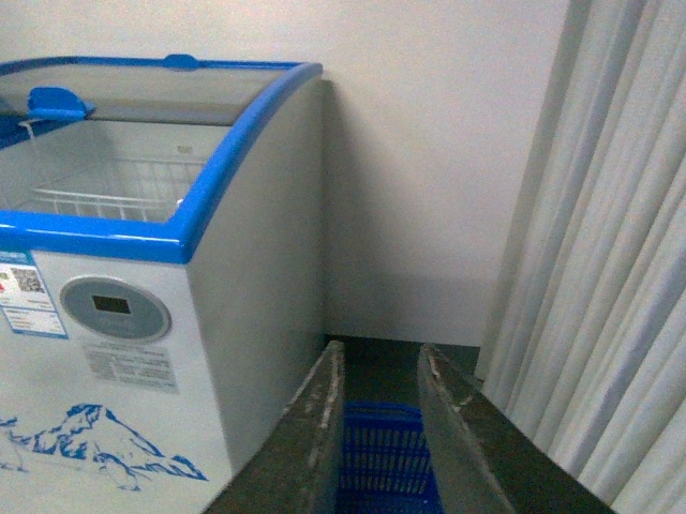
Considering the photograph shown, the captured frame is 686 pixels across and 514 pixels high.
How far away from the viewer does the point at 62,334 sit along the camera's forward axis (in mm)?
410

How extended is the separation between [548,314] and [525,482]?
65.6 centimetres

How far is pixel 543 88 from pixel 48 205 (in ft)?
2.940

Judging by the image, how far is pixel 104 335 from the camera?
0.401 metres

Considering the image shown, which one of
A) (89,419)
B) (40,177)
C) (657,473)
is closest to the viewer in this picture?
(657,473)

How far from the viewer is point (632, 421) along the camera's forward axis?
1.333 ft

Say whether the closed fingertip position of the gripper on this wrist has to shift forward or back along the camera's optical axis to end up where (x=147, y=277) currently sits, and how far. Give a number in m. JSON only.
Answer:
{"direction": "forward", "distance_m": 0.256}

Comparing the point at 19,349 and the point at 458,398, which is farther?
the point at 19,349

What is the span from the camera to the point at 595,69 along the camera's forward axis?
50.4cm

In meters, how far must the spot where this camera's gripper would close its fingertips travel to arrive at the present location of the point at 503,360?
0.771

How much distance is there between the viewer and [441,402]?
3.18 inches

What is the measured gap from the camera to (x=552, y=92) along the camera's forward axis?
686 mm

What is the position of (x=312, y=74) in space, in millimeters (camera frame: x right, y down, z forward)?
(-53, -318, 720)

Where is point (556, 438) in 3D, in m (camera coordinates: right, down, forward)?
(0.298, 0.247, 0.590)

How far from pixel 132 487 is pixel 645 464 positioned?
0.584 m

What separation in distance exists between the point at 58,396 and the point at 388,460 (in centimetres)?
61.0

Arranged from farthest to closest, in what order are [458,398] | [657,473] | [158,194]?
[158,194] > [657,473] > [458,398]

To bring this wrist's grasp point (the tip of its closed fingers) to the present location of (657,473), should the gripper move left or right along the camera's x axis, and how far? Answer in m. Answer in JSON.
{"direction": "right", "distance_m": 0.276}

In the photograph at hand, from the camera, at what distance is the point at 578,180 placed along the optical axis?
1.846 ft

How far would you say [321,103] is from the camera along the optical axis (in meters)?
0.829

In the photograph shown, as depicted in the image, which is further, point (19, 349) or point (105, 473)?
point (105, 473)

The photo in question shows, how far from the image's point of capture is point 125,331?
39.3 centimetres

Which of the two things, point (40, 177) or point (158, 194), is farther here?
point (158, 194)

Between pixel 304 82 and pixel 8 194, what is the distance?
499mm

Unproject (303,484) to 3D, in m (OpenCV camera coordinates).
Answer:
(-0.006, 0.031, 0.060)

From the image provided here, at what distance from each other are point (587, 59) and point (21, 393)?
77.0cm

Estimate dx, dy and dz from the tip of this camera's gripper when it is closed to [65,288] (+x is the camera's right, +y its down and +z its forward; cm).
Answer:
(-25.5, 0.1, 27.6)
